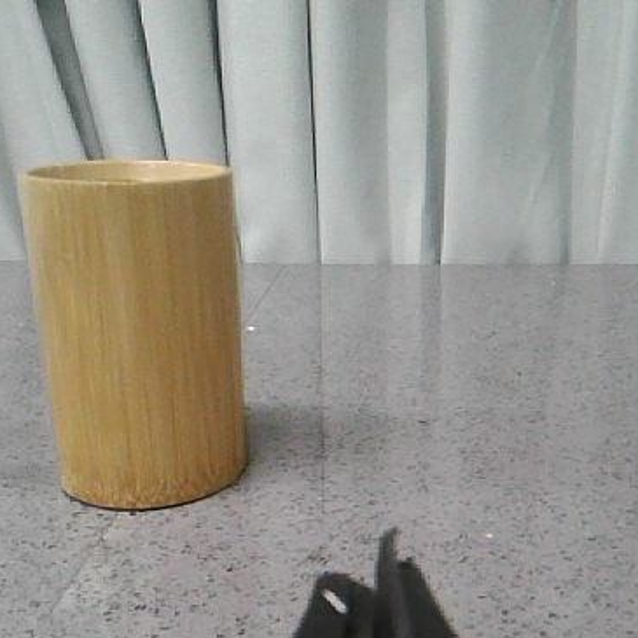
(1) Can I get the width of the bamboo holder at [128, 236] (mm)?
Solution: 76
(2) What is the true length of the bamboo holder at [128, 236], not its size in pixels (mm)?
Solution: 148
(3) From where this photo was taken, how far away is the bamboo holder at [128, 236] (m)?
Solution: 0.310
